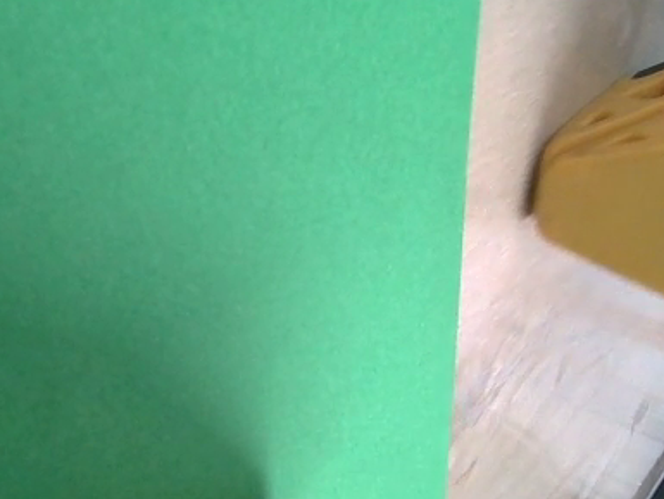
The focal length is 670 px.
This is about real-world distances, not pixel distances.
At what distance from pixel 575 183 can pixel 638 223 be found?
0.01 meters

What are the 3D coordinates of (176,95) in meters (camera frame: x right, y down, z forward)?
(-0.014, -0.014, 0.061)

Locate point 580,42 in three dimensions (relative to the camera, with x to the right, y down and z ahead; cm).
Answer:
(4.4, -3.7, 12.8)

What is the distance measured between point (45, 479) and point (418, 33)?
66mm

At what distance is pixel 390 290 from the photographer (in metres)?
0.10

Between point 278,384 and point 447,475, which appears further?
point 447,475

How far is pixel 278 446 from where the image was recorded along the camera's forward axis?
0.287ft

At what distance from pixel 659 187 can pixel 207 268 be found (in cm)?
8.0

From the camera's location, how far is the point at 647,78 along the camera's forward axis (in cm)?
14.3

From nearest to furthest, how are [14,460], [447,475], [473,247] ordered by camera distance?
[14,460]
[473,247]
[447,475]

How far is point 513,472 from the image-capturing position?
18.0cm

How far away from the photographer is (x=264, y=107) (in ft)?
0.23

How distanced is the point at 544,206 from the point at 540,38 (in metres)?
0.03

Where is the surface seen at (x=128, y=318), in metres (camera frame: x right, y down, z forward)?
(-0.020, 0.007, 0.063)

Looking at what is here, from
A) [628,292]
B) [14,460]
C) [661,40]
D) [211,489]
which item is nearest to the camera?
[14,460]

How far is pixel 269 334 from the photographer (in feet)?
0.26

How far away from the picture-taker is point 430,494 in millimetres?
131

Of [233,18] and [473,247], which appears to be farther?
[473,247]

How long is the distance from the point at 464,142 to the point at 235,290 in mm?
46

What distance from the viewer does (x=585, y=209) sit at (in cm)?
12.2

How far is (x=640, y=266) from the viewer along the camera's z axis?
0.392 feet

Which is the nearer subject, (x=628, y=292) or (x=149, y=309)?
(x=149, y=309)
